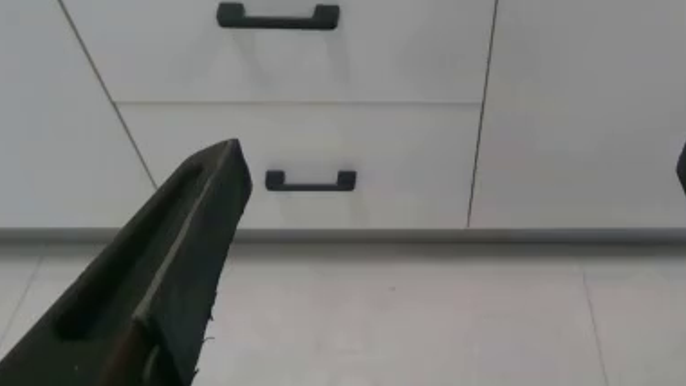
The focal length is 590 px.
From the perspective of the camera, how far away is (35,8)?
53.2 centimetres

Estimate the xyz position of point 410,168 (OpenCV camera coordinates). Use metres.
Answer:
(0.078, -0.028, 0.664)

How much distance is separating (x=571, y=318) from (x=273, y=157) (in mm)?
444

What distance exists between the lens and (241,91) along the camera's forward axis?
1.933ft

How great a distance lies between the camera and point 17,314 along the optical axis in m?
0.837

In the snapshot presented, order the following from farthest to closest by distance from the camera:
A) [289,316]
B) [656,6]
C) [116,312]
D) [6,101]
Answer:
[289,316] → [6,101] → [656,6] → [116,312]

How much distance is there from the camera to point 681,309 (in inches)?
29.32

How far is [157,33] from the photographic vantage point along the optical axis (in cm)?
54.2

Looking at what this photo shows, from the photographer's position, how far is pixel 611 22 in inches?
19.42

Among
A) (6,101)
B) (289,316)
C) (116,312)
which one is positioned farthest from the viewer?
(289,316)

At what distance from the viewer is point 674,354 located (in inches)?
28.04

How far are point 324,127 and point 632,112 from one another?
0.322 metres

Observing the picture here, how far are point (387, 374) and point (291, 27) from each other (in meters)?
0.452

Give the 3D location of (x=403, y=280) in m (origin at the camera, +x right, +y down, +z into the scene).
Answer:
(0.085, 0.122, 0.818)

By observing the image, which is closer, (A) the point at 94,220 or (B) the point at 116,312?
(B) the point at 116,312

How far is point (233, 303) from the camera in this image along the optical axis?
32.36 inches

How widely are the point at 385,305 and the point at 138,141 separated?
371mm

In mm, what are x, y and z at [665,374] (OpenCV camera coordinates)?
(409, 232, 701)

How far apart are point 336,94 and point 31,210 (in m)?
0.428

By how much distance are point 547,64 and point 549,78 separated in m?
0.018

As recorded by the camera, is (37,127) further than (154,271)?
Yes

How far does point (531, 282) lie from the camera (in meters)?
0.795
